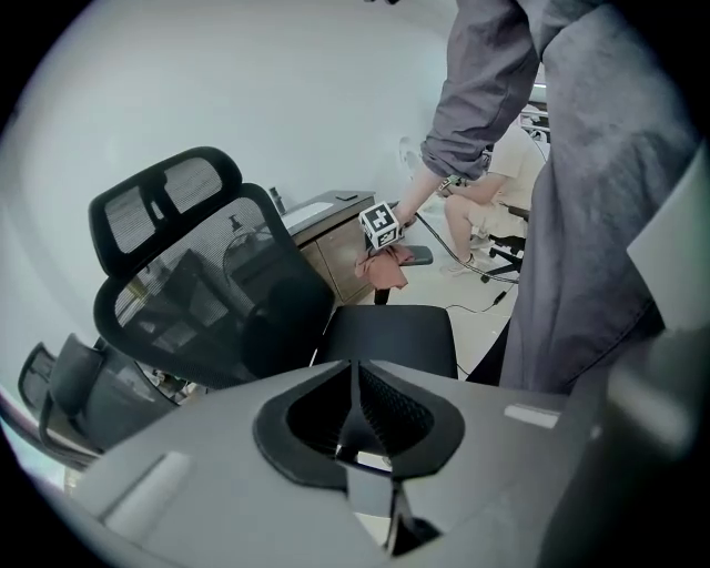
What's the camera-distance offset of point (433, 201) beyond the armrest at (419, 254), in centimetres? Looks like 82.5 centimetres.
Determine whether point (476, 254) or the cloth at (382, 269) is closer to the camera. The cloth at (382, 269) is closer to the camera.
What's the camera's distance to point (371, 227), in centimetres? I'd estimate 36.1 centimetres.
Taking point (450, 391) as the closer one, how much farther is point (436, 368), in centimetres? 37.6 centimetres, approximately.
